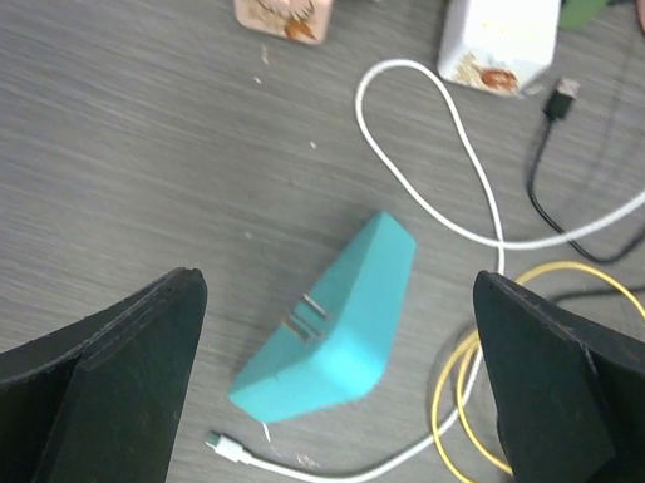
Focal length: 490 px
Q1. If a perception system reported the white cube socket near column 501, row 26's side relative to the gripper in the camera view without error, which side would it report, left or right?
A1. right

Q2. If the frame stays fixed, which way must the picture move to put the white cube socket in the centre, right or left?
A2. left

